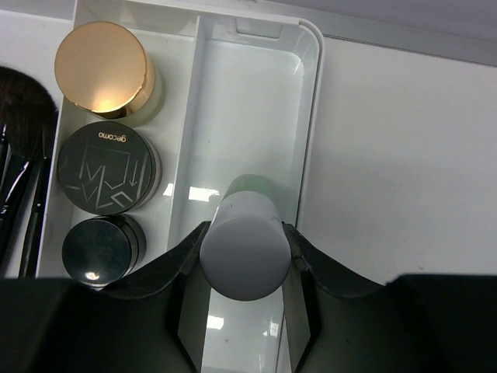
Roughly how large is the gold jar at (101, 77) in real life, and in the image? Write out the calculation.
Actual size: about 5.5 cm
Endpoints: (88, 111), (122, 26)
Size in pixels = sqrt((122 - 88)^2 + (111 - 26)^2) = 92 px
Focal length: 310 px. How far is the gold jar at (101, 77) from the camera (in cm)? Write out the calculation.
Depth = focal length * actual size / size in pixels = 310 * 5.5 / 92 = 18.5 cm
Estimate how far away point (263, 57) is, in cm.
23.0
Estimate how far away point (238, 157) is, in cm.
23.0
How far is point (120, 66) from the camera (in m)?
0.18
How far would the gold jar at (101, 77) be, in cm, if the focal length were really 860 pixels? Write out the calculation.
Depth = focal length * actual size / size in pixels = 860 * 5.5 / 92 = 51.4 cm
